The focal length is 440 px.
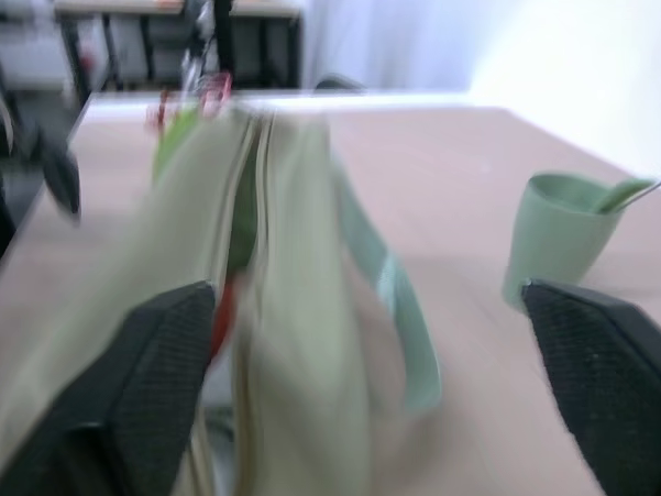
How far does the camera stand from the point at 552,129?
76.8cm

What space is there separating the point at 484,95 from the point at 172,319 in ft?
3.175

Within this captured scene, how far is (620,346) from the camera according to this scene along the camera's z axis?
0.227 ft

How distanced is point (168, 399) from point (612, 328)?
0.248 ft

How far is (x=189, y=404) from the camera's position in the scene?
0.273 ft

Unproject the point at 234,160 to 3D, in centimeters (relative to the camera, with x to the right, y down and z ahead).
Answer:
(-3.7, -3.4, 16.9)

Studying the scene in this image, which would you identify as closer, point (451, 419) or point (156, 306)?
point (156, 306)

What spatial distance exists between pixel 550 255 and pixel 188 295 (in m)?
0.319

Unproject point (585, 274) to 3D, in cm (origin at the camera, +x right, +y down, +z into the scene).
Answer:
(21.6, 2.2, 36.6)

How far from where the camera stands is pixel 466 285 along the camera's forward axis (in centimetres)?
38.3

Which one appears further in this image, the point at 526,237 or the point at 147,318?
the point at 526,237

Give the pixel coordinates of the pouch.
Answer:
(278,272)

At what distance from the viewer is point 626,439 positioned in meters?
0.068

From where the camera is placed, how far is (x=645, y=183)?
293 mm

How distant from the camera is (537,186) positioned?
1.207 ft

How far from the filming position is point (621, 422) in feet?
0.227
